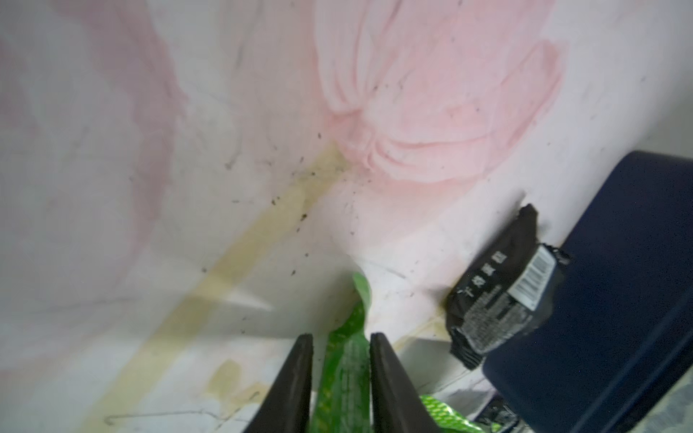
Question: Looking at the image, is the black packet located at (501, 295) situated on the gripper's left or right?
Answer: right

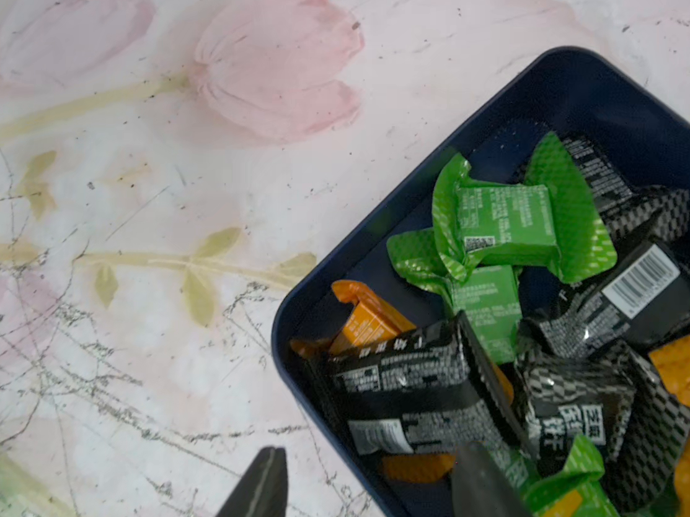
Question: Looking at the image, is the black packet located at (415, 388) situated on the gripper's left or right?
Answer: right

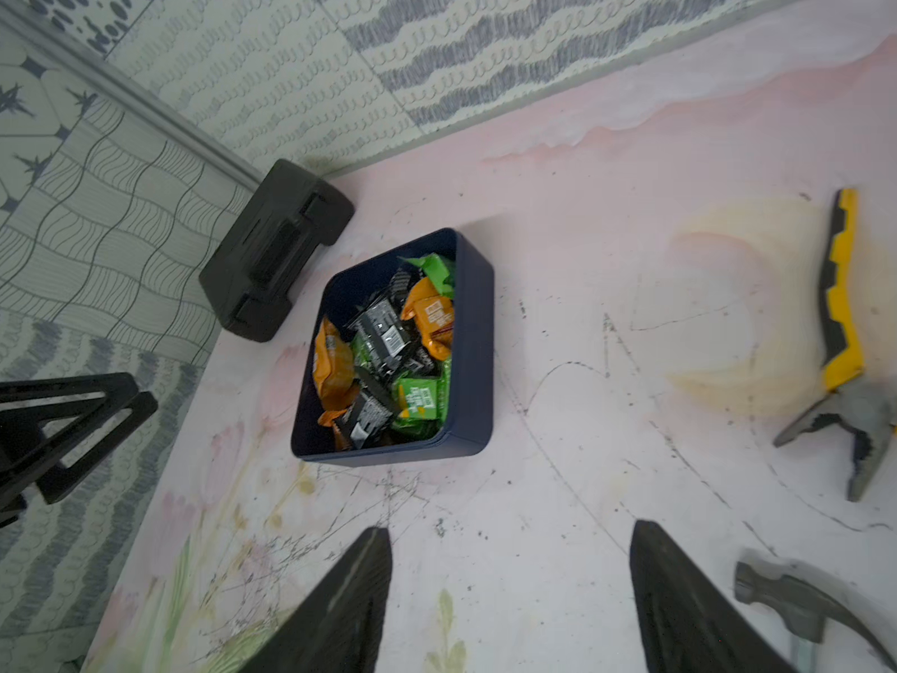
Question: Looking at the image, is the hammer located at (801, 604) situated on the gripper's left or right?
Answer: right

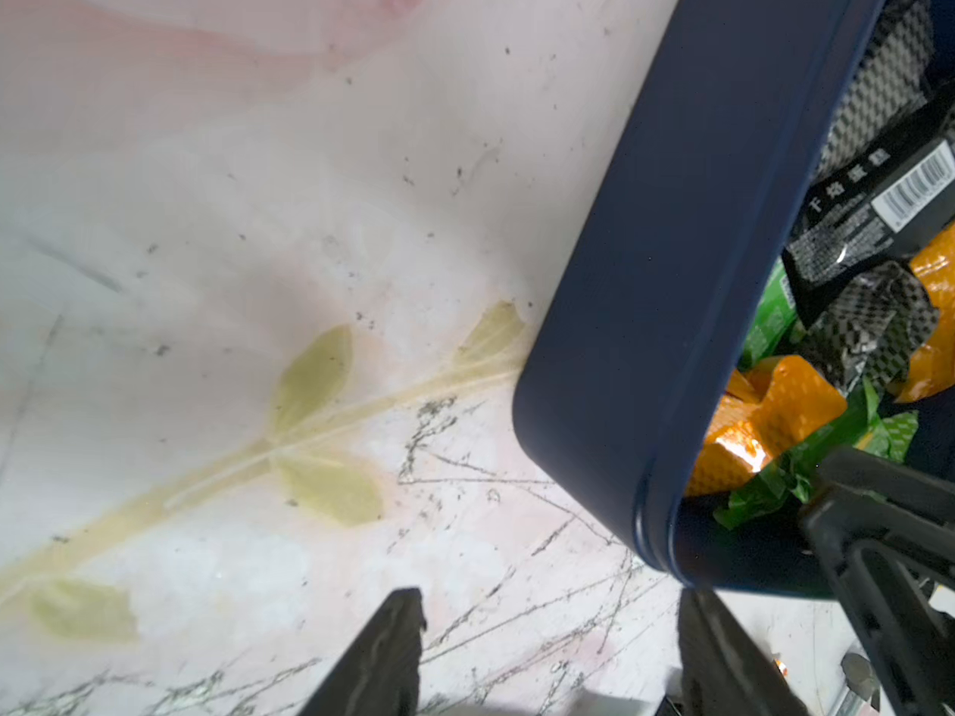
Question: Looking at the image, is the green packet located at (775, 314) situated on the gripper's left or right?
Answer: right

